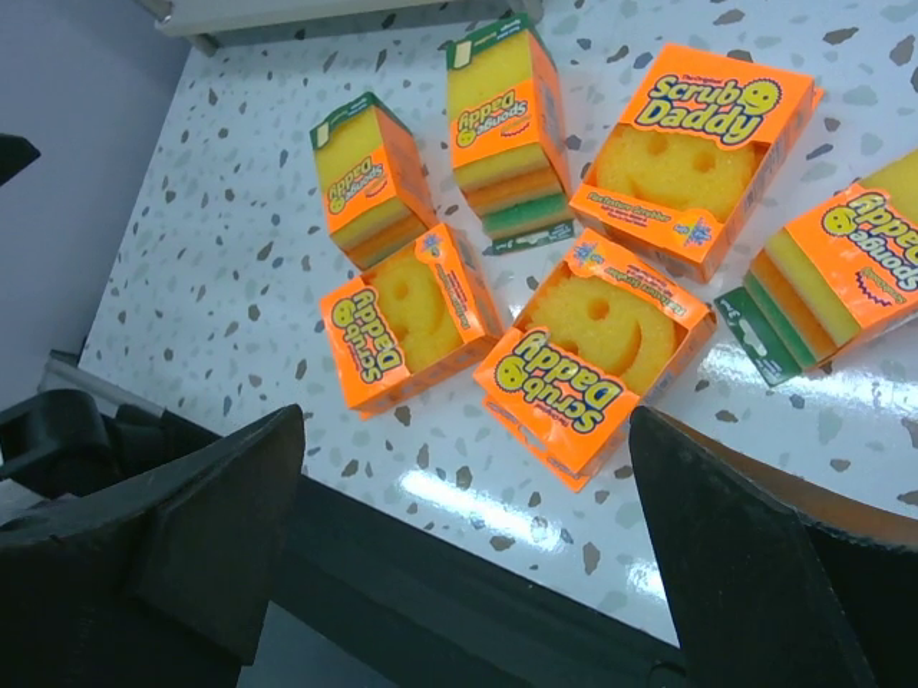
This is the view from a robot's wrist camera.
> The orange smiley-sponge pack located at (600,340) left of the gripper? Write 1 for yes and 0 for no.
0
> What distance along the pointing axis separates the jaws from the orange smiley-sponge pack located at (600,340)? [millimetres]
161 mm
